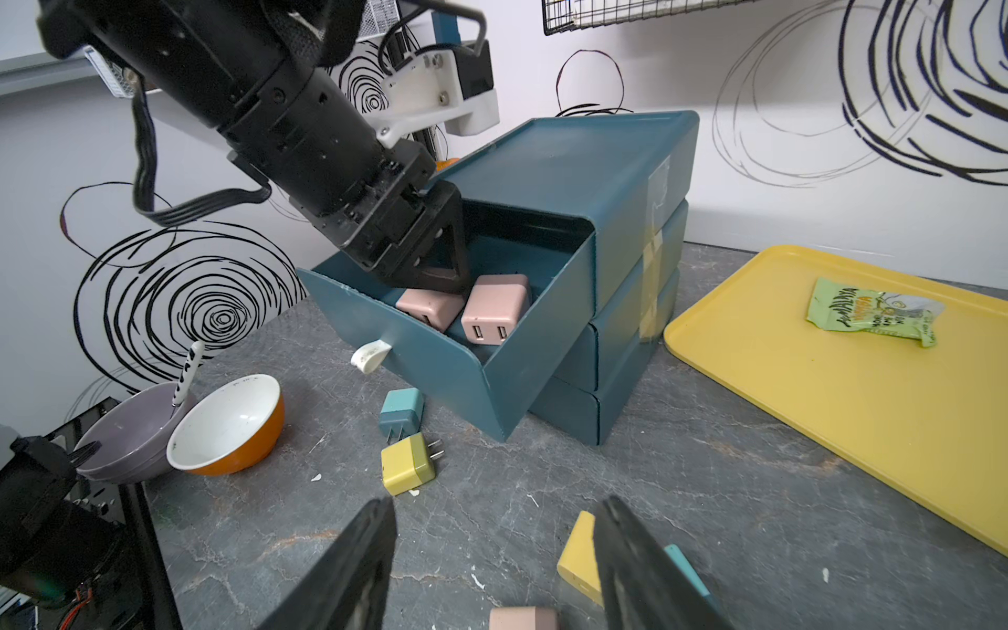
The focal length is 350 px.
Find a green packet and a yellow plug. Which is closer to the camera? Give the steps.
Green packet: pixel (848, 309), depth ~ 39.2 cm
Yellow plug: pixel (407, 469), depth ~ 33.5 cm
Compare the depths: 33.5 < 39.2
Answer: yellow plug
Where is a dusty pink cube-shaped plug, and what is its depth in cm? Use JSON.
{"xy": [499, 298], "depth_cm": 24.3}
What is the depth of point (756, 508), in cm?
27.8
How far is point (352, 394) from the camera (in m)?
0.462
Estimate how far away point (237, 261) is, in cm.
64.7
